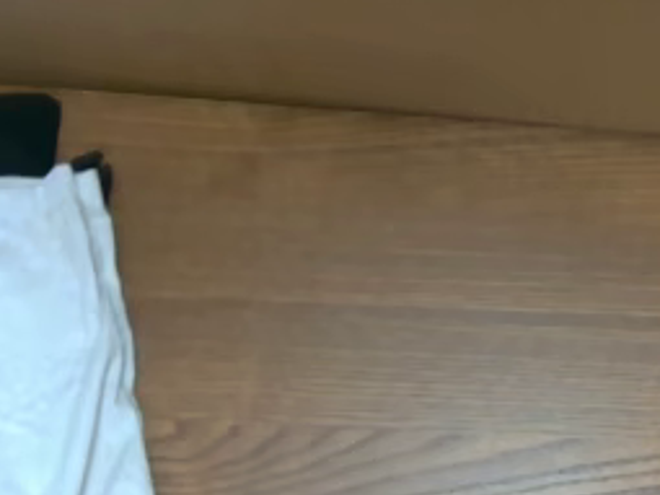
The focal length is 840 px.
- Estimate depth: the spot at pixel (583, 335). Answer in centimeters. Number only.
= 58.5
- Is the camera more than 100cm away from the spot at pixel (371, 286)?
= no
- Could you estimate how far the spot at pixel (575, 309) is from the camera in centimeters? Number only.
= 59.5
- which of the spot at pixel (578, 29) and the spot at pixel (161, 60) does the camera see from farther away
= spot at pixel (161, 60)
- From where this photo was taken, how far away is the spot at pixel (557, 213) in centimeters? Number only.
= 63.3
